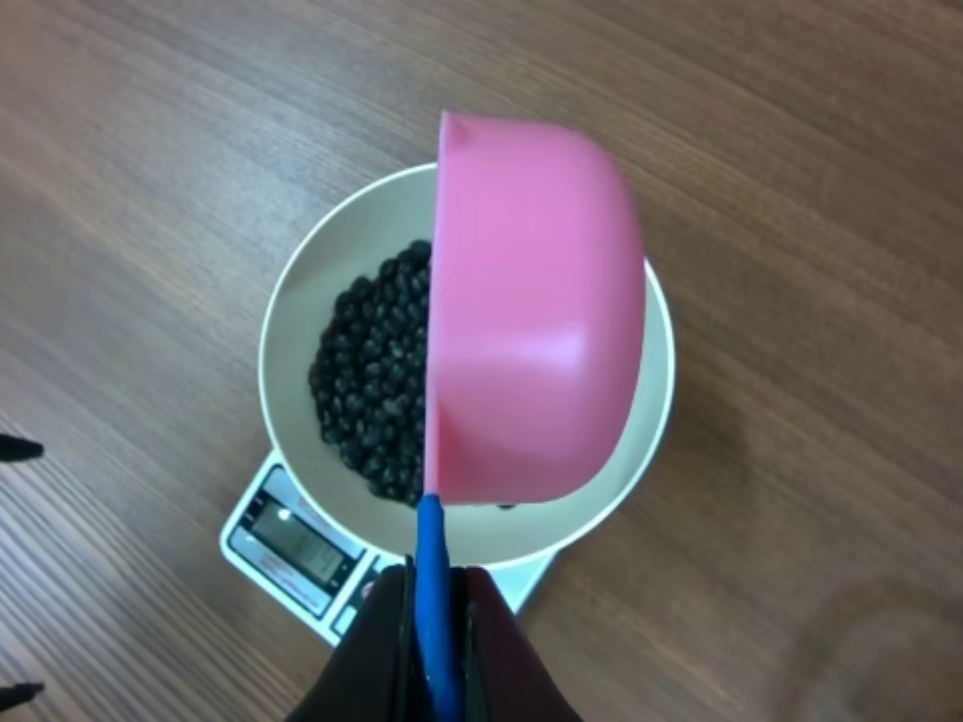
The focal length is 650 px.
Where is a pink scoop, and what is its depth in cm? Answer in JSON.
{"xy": [536, 321], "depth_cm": 10.5}
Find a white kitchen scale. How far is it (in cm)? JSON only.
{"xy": [313, 568], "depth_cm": 34.3}
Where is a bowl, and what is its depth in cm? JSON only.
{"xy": [496, 538], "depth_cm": 27.7}
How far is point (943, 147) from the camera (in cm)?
34.4
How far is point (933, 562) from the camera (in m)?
0.315
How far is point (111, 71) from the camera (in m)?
0.435
